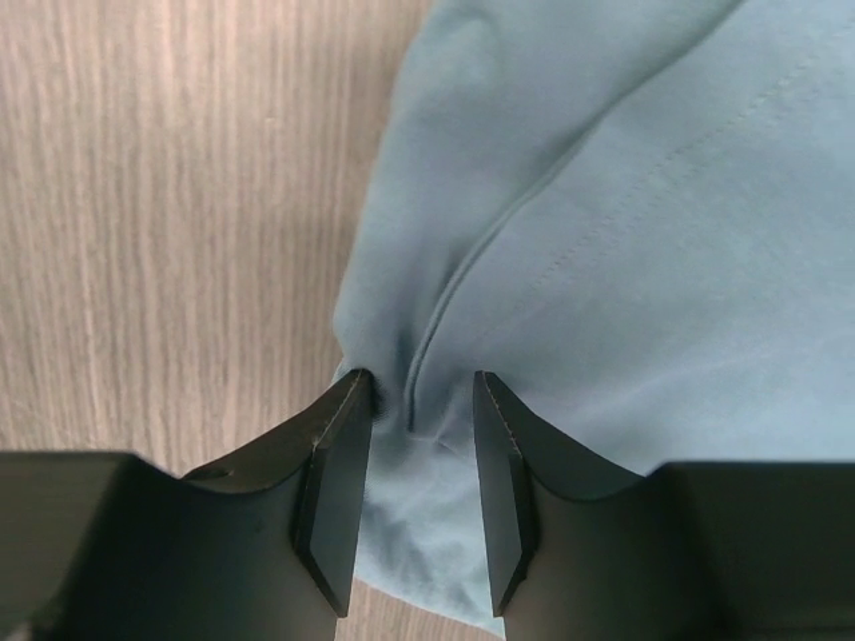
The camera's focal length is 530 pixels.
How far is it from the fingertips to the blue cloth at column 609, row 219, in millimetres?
67 millimetres.
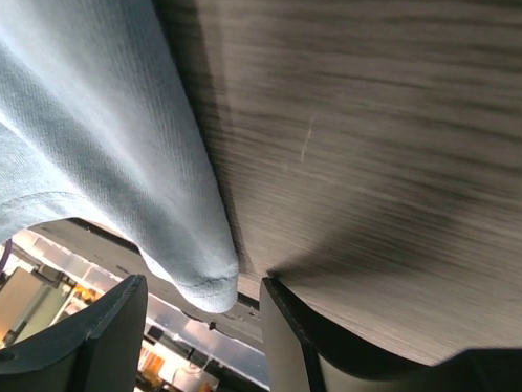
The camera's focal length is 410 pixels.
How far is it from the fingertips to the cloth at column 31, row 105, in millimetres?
82 millimetres.
